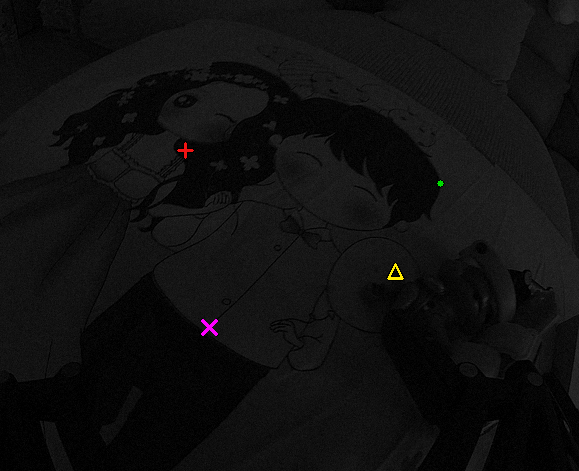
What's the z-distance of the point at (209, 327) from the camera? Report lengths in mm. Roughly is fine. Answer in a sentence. The scene depth at the point at (209, 327) is 130 mm.
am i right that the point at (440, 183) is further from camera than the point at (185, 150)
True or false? true
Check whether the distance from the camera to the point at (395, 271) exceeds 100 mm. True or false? true
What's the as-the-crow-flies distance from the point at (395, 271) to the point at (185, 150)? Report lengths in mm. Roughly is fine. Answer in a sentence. A straight line from the point at (395, 271) to the point at (185, 150) would be 164 mm long.
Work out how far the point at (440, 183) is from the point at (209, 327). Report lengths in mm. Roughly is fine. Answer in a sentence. Between the point at (440, 183) and the point at (209, 327), the distance is 215 mm.
